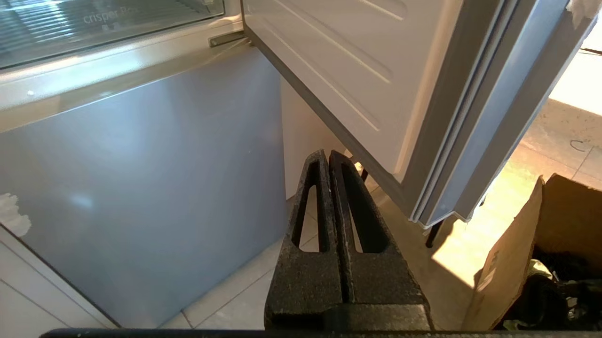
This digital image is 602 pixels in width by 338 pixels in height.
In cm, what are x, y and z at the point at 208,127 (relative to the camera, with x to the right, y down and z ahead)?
(-22.6, -10.4, 71.9)

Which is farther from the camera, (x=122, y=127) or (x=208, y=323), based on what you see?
(x=208, y=323)

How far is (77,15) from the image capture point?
1.655 ft

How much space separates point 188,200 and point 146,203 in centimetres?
11.1

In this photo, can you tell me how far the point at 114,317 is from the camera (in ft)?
2.685

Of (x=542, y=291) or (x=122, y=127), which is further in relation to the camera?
(x=542, y=291)

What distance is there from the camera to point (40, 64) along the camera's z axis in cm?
49.9

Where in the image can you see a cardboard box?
[541,244]

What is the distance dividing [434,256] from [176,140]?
1.112m

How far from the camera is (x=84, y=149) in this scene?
543 mm

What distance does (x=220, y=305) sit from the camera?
3.446 ft

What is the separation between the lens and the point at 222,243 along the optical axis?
0.989 metres

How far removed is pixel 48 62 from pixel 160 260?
1.772 feet

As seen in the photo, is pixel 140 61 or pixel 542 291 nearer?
pixel 140 61

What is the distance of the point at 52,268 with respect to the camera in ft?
2.014

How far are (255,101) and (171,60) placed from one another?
0.224 meters

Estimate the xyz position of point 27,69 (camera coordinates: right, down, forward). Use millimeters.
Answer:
(-457, -168, 490)

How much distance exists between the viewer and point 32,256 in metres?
0.657
